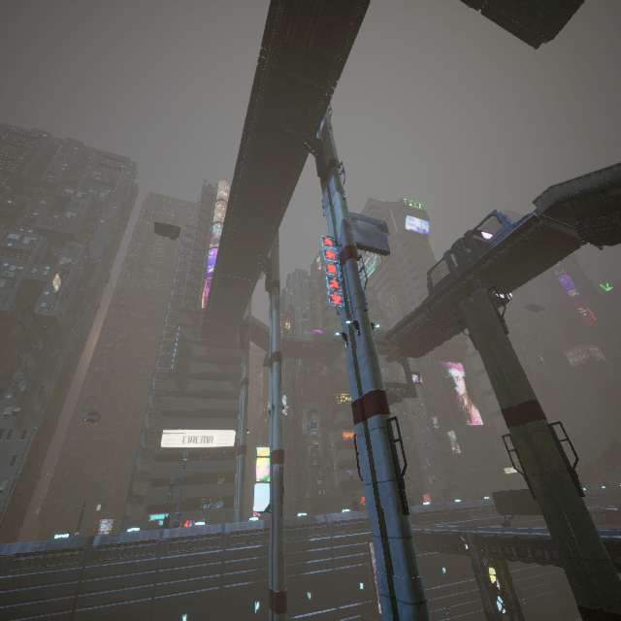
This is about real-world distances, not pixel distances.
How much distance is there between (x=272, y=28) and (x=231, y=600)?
4766 centimetres

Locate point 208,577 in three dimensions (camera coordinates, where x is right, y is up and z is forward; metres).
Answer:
(-9.82, -25.65, 29.80)

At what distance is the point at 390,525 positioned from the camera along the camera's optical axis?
11750mm

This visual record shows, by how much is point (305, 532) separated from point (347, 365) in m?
29.1

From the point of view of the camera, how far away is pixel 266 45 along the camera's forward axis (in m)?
21.4

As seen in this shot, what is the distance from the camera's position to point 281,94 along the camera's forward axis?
23.3 m

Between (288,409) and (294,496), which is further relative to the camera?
(288,409)

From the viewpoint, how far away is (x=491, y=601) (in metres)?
25.6

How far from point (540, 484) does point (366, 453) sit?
10.6 metres

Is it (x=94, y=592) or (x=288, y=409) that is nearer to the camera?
(x=94, y=592)

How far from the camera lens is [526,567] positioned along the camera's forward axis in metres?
42.8

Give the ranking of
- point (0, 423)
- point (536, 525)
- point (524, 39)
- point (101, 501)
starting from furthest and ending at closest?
point (101, 501) → point (536, 525) → point (0, 423) → point (524, 39)

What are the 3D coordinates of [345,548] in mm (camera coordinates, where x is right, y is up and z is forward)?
(4042, -27187, 35438)

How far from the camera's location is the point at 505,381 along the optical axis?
19.6 meters

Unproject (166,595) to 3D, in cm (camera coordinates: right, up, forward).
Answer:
(-1310, -2588, 2822)

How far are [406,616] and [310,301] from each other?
60.7 meters

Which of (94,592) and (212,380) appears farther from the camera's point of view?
(212,380)

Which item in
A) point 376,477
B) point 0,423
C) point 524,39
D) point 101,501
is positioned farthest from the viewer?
point 101,501

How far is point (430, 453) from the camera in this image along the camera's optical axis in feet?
199

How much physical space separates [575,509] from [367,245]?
59.6 ft

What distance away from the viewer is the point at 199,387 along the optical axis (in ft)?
164

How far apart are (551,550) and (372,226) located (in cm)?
2679

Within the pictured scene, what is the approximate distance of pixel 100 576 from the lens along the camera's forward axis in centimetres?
2738
